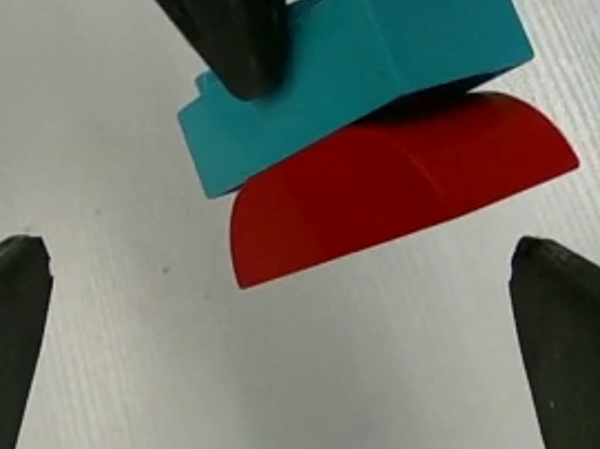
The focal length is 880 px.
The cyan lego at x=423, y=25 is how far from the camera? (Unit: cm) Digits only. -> 13.1
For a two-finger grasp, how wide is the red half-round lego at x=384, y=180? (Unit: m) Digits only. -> 0.018
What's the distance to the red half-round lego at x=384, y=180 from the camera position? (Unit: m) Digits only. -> 0.132
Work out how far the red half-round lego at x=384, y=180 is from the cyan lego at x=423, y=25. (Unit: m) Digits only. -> 0.024
